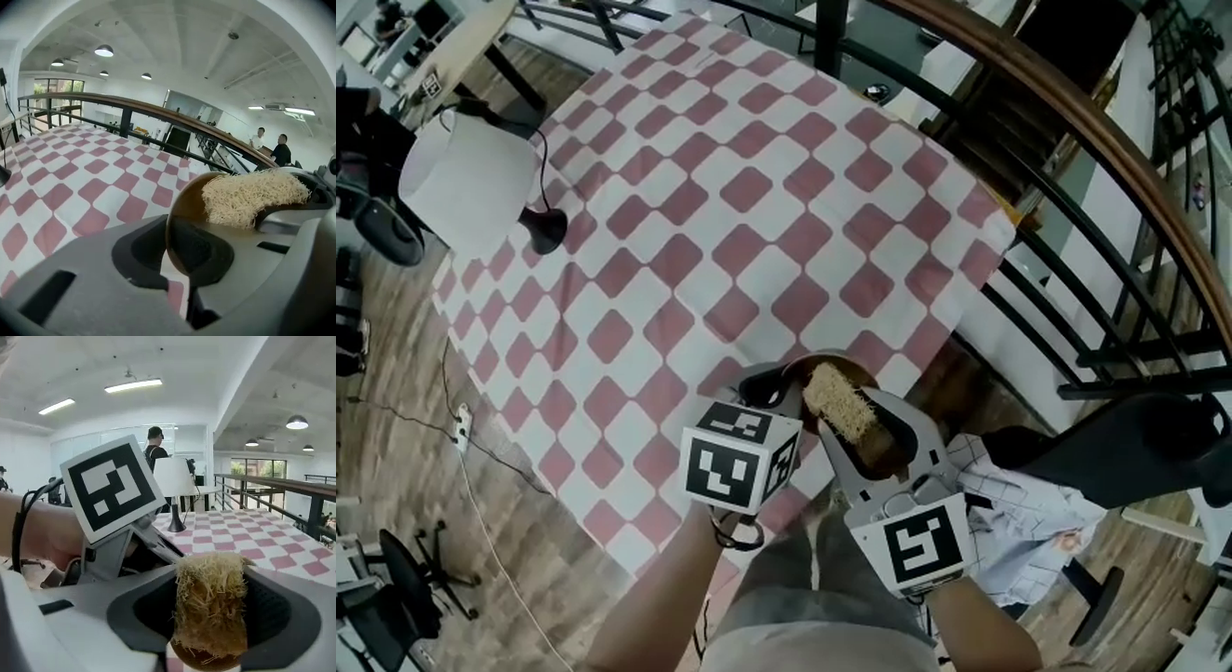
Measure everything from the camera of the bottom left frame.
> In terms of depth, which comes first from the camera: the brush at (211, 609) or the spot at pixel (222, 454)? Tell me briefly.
The brush at (211, 609) is closer to the camera.
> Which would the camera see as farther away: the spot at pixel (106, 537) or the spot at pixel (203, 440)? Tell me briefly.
The spot at pixel (203, 440) is further away.
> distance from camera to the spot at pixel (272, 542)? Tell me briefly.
Roughly 46cm.
